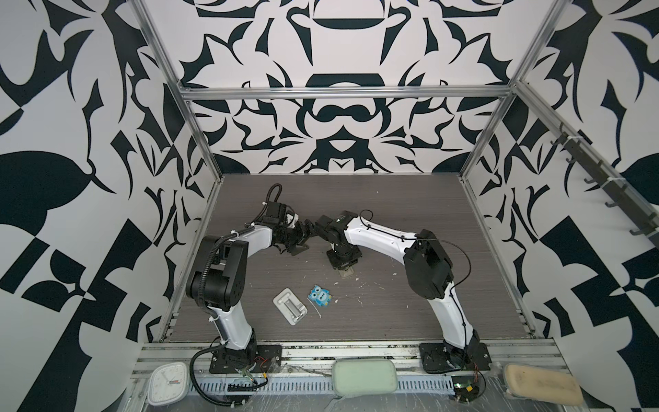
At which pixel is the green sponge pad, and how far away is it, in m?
(349, 377), 0.689 m
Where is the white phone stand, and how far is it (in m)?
(290, 306), 0.829 m
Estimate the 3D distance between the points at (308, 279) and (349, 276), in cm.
14.4
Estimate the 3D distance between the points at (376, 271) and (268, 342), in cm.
42.0
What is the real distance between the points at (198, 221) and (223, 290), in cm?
73.9
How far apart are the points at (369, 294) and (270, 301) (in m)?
0.327
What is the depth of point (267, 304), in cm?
85.4
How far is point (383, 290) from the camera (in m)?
0.887
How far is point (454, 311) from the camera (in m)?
0.600
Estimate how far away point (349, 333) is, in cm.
80.1
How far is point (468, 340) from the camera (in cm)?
64.1
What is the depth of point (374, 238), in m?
0.613
